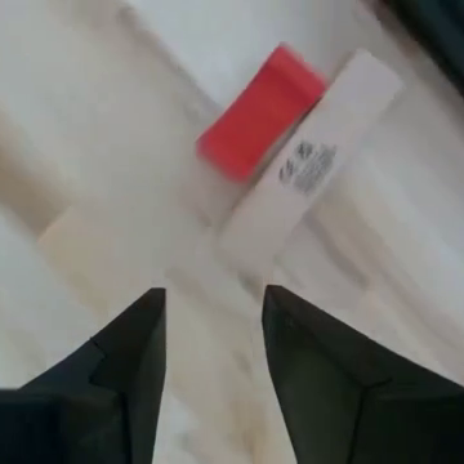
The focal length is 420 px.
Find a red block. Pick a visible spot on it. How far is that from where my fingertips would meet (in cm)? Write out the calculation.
Where the fingertips would meet: pixel (214, 306), depth ≈ 10.9 cm
Red block: pixel (259, 110), depth ≈ 21.0 cm
Ahead = object depth − fingertip depth = 21.0 − 10.9 = 10.1 cm
Right of the fingertips ≈ 3.2 cm
Down from the fingertips ≈ -8.1 cm
Distance = √(ahead² + right² + down²) = √(10.1² + 3.2² + (-8.1)²) = 13.3 cm
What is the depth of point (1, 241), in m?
0.247
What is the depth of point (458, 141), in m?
0.214
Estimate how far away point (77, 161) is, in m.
0.234
